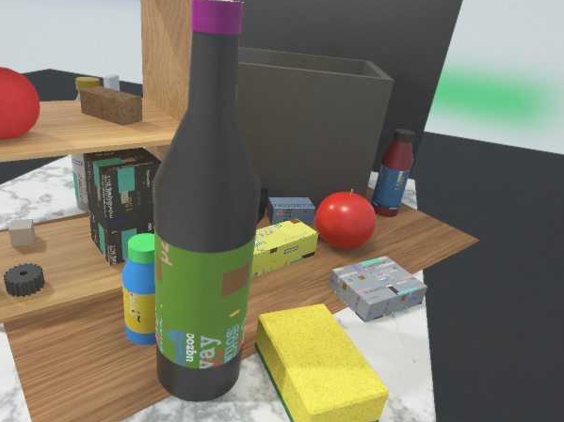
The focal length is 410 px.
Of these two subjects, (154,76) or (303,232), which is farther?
(303,232)

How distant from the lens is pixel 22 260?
460 millimetres

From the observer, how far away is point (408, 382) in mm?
397

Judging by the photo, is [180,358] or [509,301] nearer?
[180,358]

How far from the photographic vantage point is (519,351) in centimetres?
177.6

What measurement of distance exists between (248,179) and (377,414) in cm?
22.1

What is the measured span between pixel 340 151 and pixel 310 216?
107 mm

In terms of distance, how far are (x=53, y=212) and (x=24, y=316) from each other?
22.3 centimetres

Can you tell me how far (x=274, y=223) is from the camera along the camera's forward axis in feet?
2.041

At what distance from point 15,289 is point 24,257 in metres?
0.077

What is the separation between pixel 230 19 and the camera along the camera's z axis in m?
0.231

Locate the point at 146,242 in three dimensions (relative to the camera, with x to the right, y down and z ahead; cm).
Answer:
(-12.0, 2.8, 35.5)

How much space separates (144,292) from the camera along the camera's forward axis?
0.356 m

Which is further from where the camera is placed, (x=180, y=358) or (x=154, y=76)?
(x=154, y=76)

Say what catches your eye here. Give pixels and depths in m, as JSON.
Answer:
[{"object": "gear", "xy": [24, 279], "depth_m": 0.407}, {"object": "box", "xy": [120, 198], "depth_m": 0.446}, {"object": "sponge", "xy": [318, 373], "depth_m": 0.336}]

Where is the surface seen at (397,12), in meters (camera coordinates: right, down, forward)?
(0.246, -0.429, 0.916)

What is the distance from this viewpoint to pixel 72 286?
0.434 meters

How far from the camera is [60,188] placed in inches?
25.31
